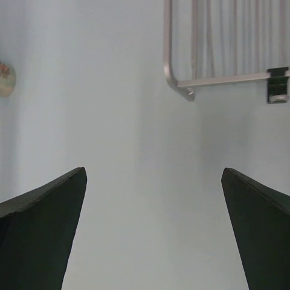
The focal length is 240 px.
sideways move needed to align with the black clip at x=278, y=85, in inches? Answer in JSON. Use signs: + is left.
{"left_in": -4.9}

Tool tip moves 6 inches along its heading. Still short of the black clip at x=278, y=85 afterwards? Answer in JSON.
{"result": false}

